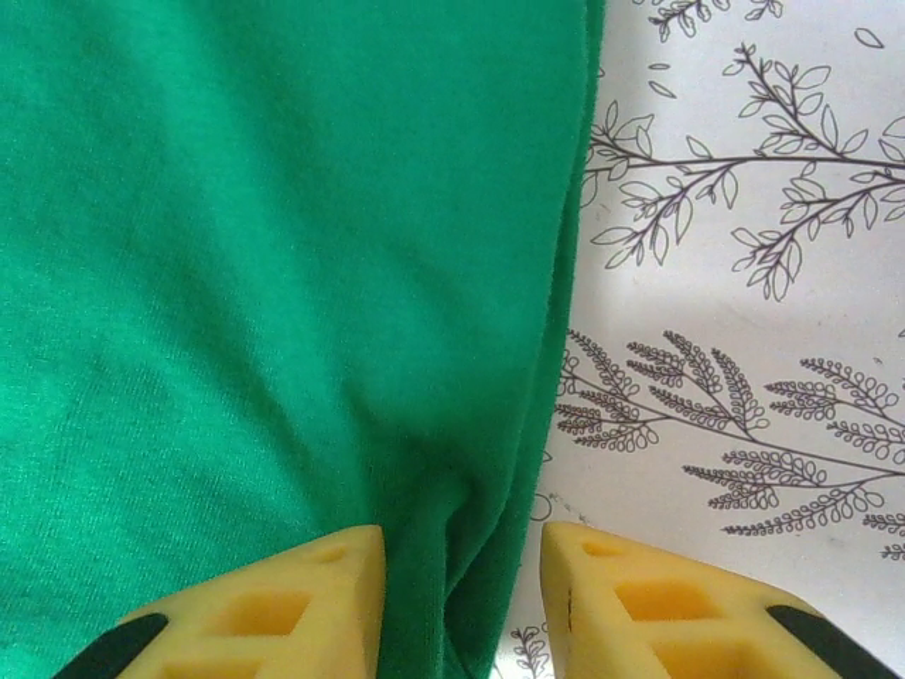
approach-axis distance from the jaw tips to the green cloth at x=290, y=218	3.8 cm
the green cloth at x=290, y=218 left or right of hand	left
